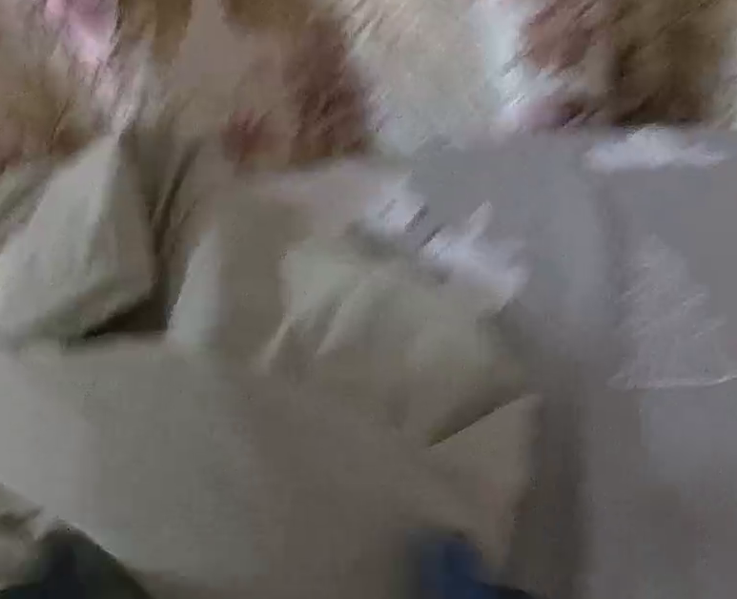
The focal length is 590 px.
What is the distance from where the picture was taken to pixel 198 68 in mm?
349

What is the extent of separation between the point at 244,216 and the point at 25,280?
0.10 m

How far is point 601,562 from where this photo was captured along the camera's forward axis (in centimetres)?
15.2

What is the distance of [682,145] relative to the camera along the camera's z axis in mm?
272

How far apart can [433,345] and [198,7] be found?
0.885 ft

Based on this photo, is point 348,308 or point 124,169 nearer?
point 348,308

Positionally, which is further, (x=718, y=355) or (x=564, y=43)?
(x=564, y=43)

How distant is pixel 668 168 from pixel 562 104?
0.08 metres

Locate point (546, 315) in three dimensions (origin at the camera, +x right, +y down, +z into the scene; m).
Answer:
(0.068, 0.005, 0.218)

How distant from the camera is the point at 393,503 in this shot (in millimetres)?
120

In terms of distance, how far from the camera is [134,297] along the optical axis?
8.28 inches

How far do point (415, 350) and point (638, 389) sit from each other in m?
0.08

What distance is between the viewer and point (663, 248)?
0.751 ft

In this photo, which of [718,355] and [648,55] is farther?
[648,55]

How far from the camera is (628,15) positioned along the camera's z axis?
0.34 meters

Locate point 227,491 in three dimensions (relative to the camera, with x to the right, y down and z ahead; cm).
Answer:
(-2.7, 3.8, 10.9)

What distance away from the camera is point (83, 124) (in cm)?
43.0

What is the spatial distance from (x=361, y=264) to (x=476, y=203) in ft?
0.26

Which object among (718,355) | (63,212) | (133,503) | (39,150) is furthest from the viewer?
(39,150)

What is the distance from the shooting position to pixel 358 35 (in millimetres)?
379

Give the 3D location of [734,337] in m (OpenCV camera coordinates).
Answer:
(0.142, 0.009, 0.193)

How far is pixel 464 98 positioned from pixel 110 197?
238 mm

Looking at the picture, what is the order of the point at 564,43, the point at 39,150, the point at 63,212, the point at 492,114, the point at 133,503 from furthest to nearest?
the point at 39,150 → the point at 492,114 → the point at 564,43 → the point at 63,212 → the point at 133,503
